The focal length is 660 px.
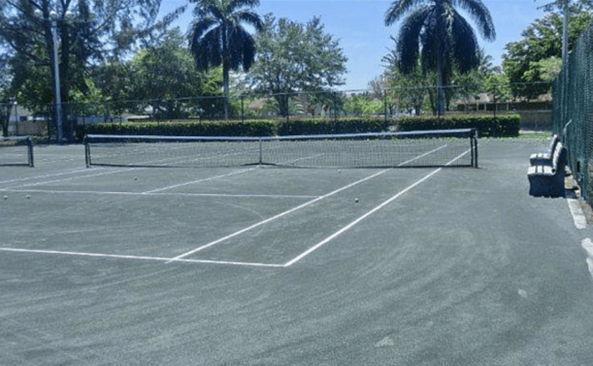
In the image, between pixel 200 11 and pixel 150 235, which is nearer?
pixel 150 235

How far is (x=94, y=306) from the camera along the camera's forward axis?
687cm

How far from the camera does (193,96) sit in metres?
67.5

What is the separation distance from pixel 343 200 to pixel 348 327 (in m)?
8.47

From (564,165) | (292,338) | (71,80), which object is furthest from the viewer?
(71,80)

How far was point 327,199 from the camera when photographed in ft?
48.0

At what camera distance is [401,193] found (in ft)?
50.2

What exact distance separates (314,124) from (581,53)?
3098 cm

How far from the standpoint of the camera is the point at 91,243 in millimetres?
10280

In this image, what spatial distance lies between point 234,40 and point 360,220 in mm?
45167

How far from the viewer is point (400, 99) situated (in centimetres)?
6038

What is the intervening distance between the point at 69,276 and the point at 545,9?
37522 millimetres

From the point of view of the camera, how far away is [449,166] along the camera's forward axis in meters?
21.1

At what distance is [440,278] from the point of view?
7530 mm

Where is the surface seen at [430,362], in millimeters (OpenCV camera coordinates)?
(1040, 1390, 5131)

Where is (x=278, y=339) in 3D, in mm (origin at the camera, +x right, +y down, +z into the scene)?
(-157, 1360, 5729)

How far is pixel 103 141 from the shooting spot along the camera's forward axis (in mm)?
47097

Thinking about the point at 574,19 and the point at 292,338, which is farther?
the point at 574,19

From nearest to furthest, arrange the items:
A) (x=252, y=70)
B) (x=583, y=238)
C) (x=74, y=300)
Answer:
(x=74, y=300) → (x=583, y=238) → (x=252, y=70)

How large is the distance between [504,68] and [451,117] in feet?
95.9

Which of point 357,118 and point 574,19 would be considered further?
point 574,19

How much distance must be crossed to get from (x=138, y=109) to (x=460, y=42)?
33941 mm

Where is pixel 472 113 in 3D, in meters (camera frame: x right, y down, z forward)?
(11.31, -4.45, 42.32)
